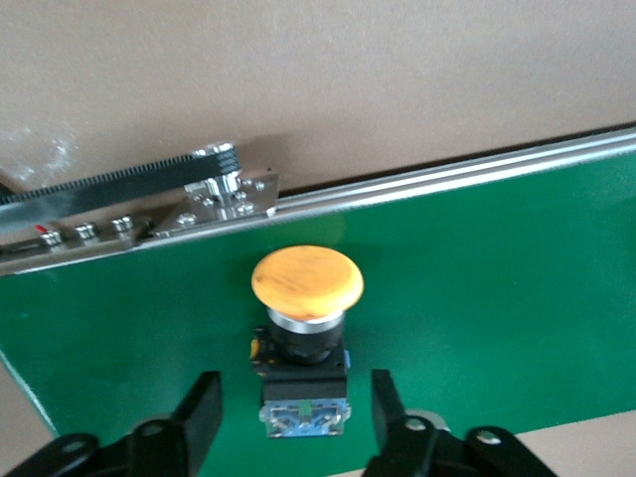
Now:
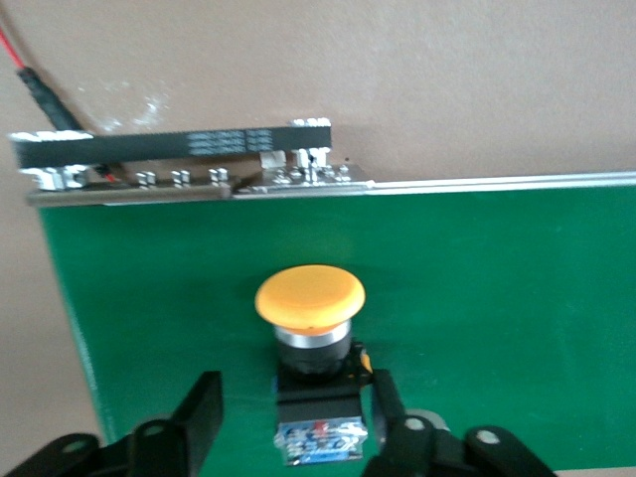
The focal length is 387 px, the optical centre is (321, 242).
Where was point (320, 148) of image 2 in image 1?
[226, 175]
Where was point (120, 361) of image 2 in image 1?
[73, 407]
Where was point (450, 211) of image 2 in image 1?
[355, 225]
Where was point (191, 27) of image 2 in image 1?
[79, 63]
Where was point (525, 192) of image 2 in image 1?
[426, 196]
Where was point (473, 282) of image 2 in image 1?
[392, 287]
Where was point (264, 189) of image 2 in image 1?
[167, 233]
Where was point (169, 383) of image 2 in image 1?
[124, 418]
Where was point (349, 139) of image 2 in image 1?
[267, 149]
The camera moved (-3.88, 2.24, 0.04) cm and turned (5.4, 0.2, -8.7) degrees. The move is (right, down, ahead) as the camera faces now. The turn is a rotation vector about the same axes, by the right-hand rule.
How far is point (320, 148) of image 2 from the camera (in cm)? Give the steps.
In image 1: (226, 175)
Lens distortion: small
Without the rotation = (226, 175) rotated by (-5.4, -0.2, 8.7) degrees = (234, 198)
Shift in x = 234 - 320 = -86 px
Pixels from centre = 234 - 321 = -87 px
Depth = (focal length * move right - pixels from centre * move ahead) / shift = (387 * (-3.88) - (-87) * 0.04) / (-86) = (-1501.56 - (-3.48)) / (-86) = -1498.08 / (-86) = 17.4 cm
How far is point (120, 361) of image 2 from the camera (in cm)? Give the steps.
In image 1: (73, 407)
Lens distortion: small
Without the rotation = (73, 407) rotated by (-5.4, -0.2, 8.7) degrees = (35, 410)
Shift in x = 35 - 120 = -85 px
Pixels from centre = 35 - 321 = -286 px
Depth = (focal length * move right - pixels from centre * move ahead) / shift = (387 * (-3.88) - (-286) * 0.04) / (-85) = (-1501.56 - (-11.44)) / (-85) = -1490.12 / (-85) = 17.5 cm
